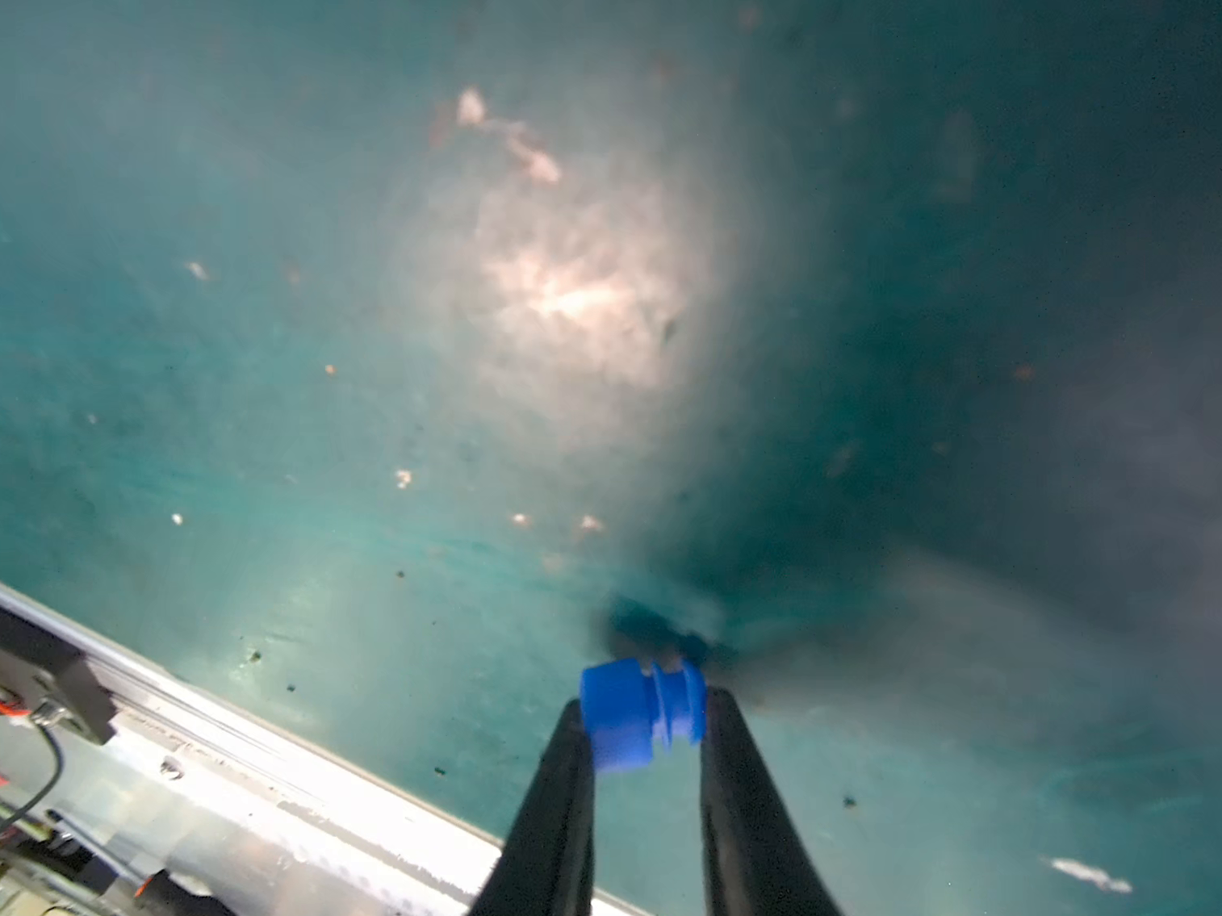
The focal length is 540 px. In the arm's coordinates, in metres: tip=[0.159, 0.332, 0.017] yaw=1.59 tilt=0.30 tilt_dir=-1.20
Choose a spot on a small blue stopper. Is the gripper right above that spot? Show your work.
Small blue stopper: pixel (637, 717)
Spot straight below the gripper: (638, 734)
Offset right in the image ≈ 0.000 m
Offset up in the image ≈ 0.013 m
Image right, in the arm's axes = (cos(yaw), sin(yaw)) = (cos(1.59), sin(1.59)) = (-0.019, 1.000)
Image up, in the arm's axes = (-sin(yaw), cos(yaw)) = (-1.000, -0.019)
Move = offset right × image right + offset up × image up = 0.000 × (-0.019, 1.000) + 0.013 × (-1.000, -0.019) = (-0.013, 0.000) m
Goal = tip + move = (0.159, 0.332) + (-0.013, 0.000) = (0.146, 0.332) m
Distance to move = √((-0.013)² + 0.000²) = 0.013 m
Lined up (within 0.02 m)? 0.013 < 0.02, so yes
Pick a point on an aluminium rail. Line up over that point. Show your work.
Aluminium rail: pixel (297, 777)
Spot straight below the gripper: (638, 734)
Offset right in the image ≈ -0.133 m
Offset up in the image ≈ -0.114 m
Image right, in the arm's axes = (cos(yaw), sin(yaw)) = (cos(1.59), sin(1.59)) = (-0.019, 1.000)
Image up, in the arm's axes = (-sin(yaw), cos(yaw)) = (-1.000, -0.019)
Move = offset right × image right + offset up × image up = -0.133 × (-0.019, 1.000) + (-0.114) × (-1.000, -0.019) = (0.117, -0.131) m
Goal = tip + move = (0.159, 0.332) + (0.117, -0.131) = (0.276, 0.201) m
Distance to move = √(0.117² + (-0.131)²) = 0.176 m
Lined up already (within 0.02 m)? 0.176 ≥ 0.02, so no
